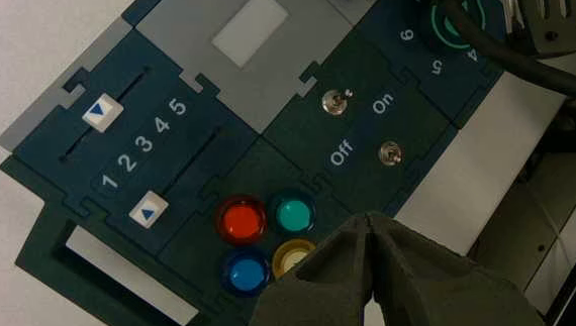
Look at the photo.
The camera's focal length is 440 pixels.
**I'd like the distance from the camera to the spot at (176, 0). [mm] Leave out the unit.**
280

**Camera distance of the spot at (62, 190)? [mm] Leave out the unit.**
272

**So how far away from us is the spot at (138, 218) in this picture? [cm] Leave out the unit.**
27.5

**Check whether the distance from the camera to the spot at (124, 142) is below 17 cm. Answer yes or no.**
no

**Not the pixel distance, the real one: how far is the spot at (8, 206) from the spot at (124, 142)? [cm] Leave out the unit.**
13.7

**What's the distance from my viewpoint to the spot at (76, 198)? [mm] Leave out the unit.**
273

